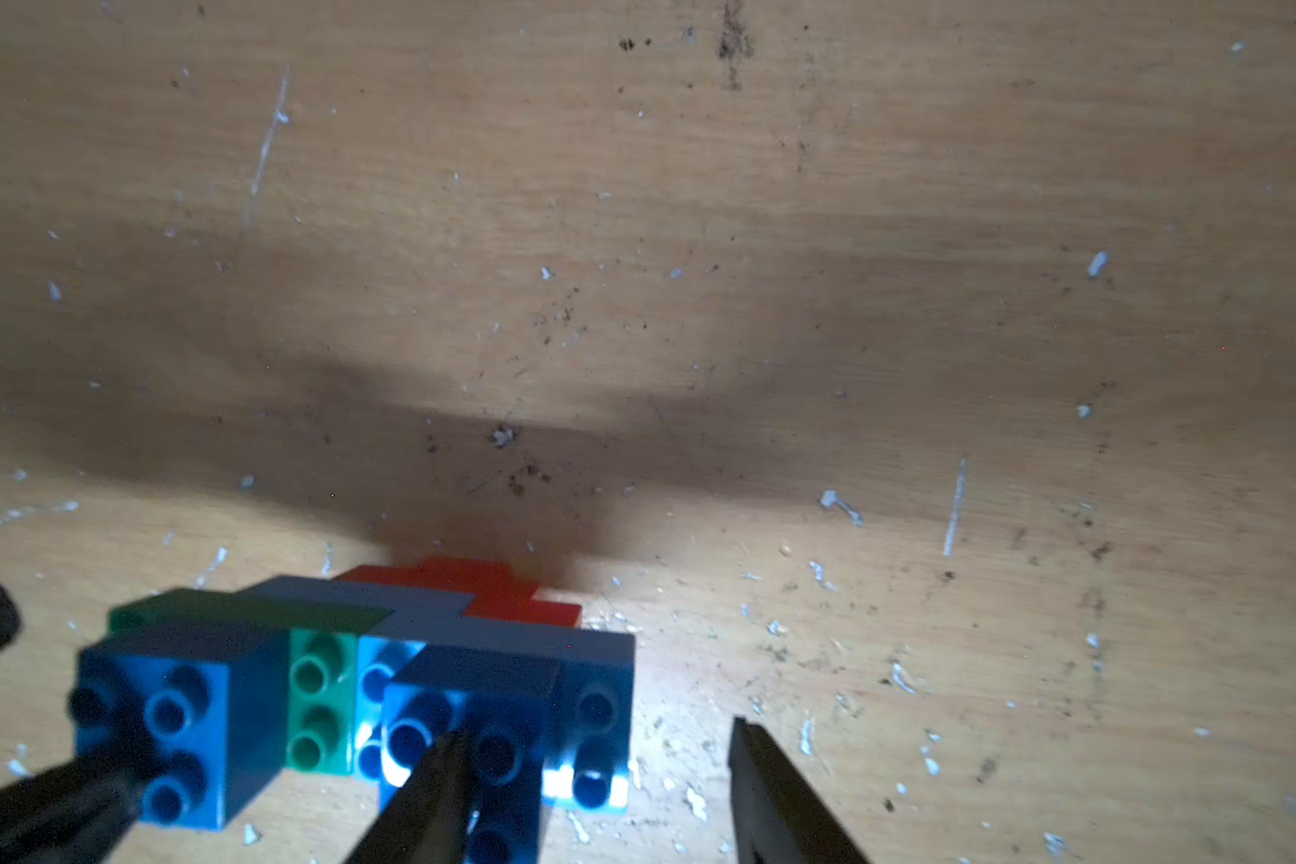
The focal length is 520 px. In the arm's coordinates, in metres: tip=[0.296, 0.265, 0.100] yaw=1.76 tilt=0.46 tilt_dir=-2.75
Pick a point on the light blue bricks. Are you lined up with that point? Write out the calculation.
Light blue bricks: at (591, 707)
Going straight down, the gripper lands at: (592, 734)
Gap right in the picture ≈ 0.000 m
Gap up in the picture ≈ 0.004 m
Picture right, in the arm's axes = (cos(yaw), sin(yaw)) = (cos(1.76), sin(1.76)) = (-0.188, 0.982)
Picture up, in the arm's axes = (-sin(yaw), cos(yaw)) = (-0.982, -0.188)
Move = gap right × picture right + gap up × picture up = 0.000 × (-0.188, 0.982) + 0.004 × (-0.982, -0.188) = (-0.004, -0.001) m
Target = tip + move = (0.296, 0.265) + (-0.004, -0.001) = (0.292, 0.264) m
Length of the move = √((-0.004)² + (-0.001)²) = 0.004 m
Lined up (within 0.02 m)? 0.004 < 0.02, so yes
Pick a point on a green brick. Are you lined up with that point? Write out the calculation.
Green brick: at (320, 701)
Going straight down, the gripper lands at: (592, 734)
Gap right in the picture ≈ -0.060 m
Gap up in the picture ≈ 0.001 m
Picture right, in the arm's axes = (cos(yaw), sin(yaw)) = (cos(1.76), sin(1.76)) = (-0.188, 0.982)
Picture up, in the arm's axes = (-sin(yaw), cos(yaw)) = (-0.982, -0.188)
Move = gap right × picture right + gap up × picture up = -0.060 × (-0.188, 0.982) + 0.001 × (-0.982, -0.188) = (0.010, -0.059) m
Target = tip + move = (0.296, 0.265) + (0.010, -0.059) = (0.306, 0.206) m
Length of the move = √(0.010² + (-0.059)²) = 0.060 m
Lined up (within 0.02 m)? 0.060 ≥ 0.02, so no
